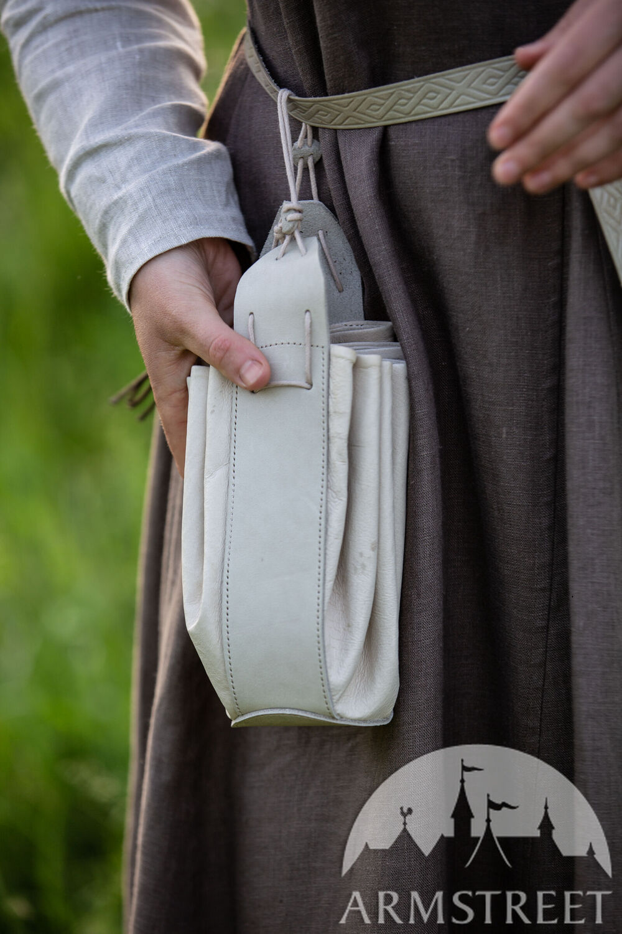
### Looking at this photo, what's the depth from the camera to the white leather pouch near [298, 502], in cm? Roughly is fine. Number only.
63

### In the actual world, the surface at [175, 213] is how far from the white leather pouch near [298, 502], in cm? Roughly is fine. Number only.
20

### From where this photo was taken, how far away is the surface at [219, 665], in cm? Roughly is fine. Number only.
64

